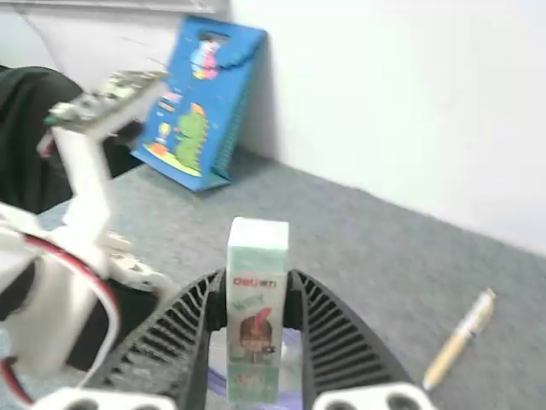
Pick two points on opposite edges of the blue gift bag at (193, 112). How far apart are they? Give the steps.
Real size ≈ 26.2 cm
Opposite edges: (176, 181), (217, 21)
Size in pixels = √((217 - 176)² + (181 - 21)²) = 165 px
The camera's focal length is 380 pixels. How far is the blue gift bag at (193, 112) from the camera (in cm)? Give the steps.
Distance = focal length × real size / size in pixels = 380 × 26.2 / 165 = 60.3 cm
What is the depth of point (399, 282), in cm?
42.8
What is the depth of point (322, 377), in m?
0.081
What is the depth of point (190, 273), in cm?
46.2
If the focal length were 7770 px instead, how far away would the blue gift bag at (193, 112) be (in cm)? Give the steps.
Distance = focal length × real size / size in pixels = 7770 × 26.2 / 165 = 1233.8 cm
